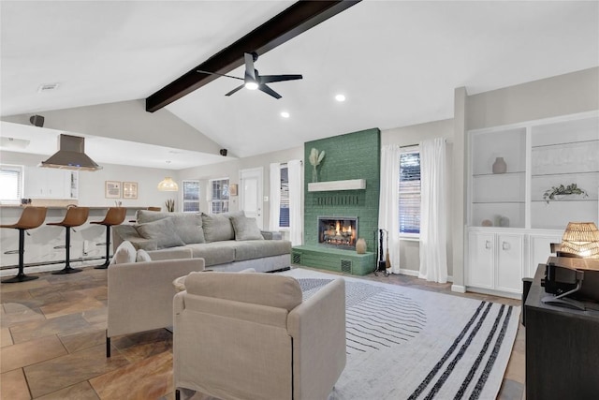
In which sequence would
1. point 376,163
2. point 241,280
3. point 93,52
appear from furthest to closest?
point 376,163
point 93,52
point 241,280

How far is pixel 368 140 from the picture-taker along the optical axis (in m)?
5.42

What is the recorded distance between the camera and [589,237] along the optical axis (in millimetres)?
2164

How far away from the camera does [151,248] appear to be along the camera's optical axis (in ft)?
12.6

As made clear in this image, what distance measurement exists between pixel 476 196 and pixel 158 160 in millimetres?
7694

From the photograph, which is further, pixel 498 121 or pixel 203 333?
pixel 498 121

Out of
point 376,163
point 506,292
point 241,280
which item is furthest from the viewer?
point 376,163

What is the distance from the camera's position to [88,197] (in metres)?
8.40

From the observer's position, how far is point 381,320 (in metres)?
2.92

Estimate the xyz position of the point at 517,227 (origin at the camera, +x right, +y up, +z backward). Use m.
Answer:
(2.83, -0.35, -3.88)

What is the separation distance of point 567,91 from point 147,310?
494cm

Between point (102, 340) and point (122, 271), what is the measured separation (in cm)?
74

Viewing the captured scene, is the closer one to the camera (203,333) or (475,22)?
(203,333)

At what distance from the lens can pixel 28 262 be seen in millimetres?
4668

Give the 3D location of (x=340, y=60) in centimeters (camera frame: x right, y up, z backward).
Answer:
(54, 185, -396)

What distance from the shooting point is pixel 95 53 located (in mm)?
3102

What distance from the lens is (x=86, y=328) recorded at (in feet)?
8.91

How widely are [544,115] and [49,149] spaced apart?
9.22 m

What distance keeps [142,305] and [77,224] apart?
350 centimetres

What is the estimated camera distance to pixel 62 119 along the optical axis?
16.9 ft

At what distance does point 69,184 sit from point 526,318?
9.96 metres

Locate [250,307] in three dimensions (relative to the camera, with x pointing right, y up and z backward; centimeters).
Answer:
(-23, -51, -142)

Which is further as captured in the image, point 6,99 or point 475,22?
point 6,99
